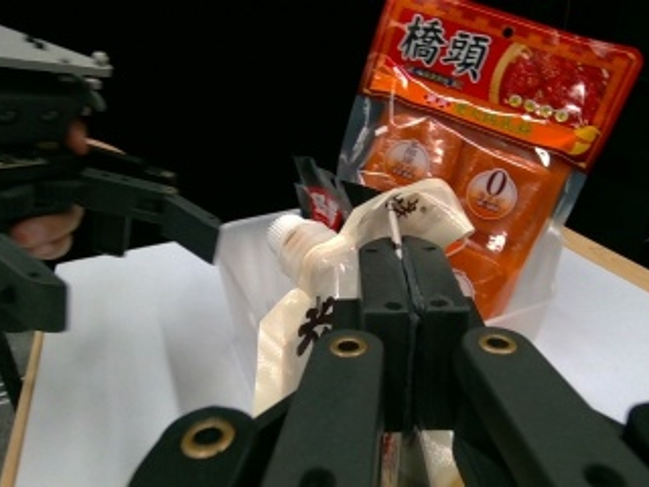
[request] Could you check if the spot at (353, 272) is closer to the camera than 20 cm?
(A) Yes (B) No
[reply] A
[request] How far from the camera would you say the spot at (116, 276) is?
(A) 22.6 cm (B) 11.5 cm (C) 5.9 cm (D) 44.1 cm
[reply] D
[request] Tell me how far into the scene the spot at (41, 317) sits, measured from the camera.
(A) 8.3 cm (B) 11.9 cm (C) 17.0 cm
[reply] C
[request] I want to know how far the spot at (430, 429) is from the camera.
(A) 3.9 cm (B) 16.7 cm (C) 8.1 cm (D) 34.6 cm
[reply] C
[request] How far is the spot at (433, 388) from me, looking through this camera?
(A) 1.7 cm (B) 3.7 cm (C) 7.9 cm
[reply] C
[request] depth from camera for the spot at (459, 181)
(A) 17.3 cm (B) 32.0 cm
[reply] B
[request] Roughly how far is the spot at (258, 226) from the spot at (41, 317) in the actual scene?
(A) 28.6 cm (B) 18.2 cm
[reply] B
